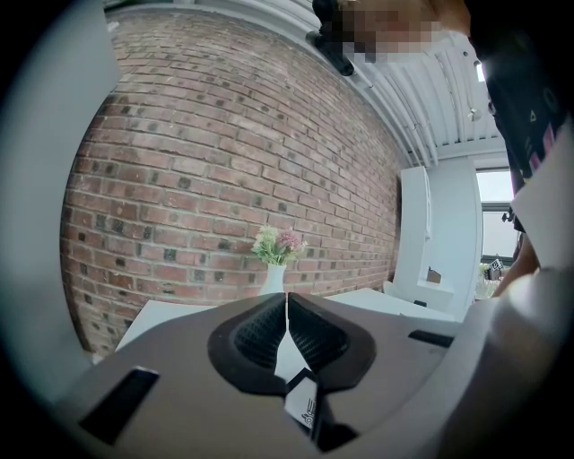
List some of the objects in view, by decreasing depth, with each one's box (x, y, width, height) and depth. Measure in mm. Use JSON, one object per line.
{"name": "white flower vase", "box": [259, 264, 27, 31], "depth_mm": 404}
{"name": "pink and white flower bouquet", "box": [251, 225, 57, 40], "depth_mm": 399}

